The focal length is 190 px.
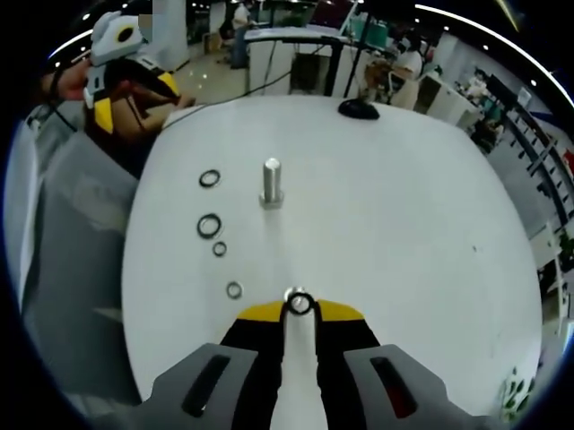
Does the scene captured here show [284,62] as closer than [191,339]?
No

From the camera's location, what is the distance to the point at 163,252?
0.199m

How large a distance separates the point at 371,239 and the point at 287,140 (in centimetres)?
21.9

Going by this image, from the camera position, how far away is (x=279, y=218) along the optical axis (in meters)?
0.238

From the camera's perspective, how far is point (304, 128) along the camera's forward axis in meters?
0.343

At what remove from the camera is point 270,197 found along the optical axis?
0.762 ft

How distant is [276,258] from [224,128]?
275 millimetres

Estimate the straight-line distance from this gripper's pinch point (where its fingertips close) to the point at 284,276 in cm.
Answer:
7.8

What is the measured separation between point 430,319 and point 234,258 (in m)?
0.271

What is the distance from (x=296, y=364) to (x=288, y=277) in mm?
99

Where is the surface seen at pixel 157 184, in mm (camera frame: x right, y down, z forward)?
(-222, -57, 250)

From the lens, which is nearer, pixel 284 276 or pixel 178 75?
pixel 284 276

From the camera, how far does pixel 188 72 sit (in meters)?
2.649

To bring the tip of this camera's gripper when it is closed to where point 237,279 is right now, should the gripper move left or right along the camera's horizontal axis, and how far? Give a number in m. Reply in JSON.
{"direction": "left", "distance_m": 0.065}

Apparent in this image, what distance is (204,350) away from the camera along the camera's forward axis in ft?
0.171

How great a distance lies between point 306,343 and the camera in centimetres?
16.7

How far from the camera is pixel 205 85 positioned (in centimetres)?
214.8

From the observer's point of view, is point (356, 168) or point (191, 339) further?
point (356, 168)

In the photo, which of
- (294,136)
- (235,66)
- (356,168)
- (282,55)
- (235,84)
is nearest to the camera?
(356,168)

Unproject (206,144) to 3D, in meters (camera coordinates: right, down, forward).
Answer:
(-0.156, -0.134, 0.300)

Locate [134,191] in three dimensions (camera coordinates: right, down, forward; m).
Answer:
(-0.281, -0.049, 0.249)

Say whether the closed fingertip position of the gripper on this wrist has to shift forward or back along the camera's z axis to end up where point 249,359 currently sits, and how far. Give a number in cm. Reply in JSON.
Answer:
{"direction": "back", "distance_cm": 7.4}

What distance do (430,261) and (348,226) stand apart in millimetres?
142

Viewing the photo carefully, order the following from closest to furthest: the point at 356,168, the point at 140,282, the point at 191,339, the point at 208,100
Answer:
the point at 191,339 → the point at 140,282 → the point at 356,168 → the point at 208,100

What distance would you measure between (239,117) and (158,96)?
68.6cm

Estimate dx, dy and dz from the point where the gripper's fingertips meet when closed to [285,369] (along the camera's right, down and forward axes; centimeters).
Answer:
(-1.2, 9.3, 2.5)

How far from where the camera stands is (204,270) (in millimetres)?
195
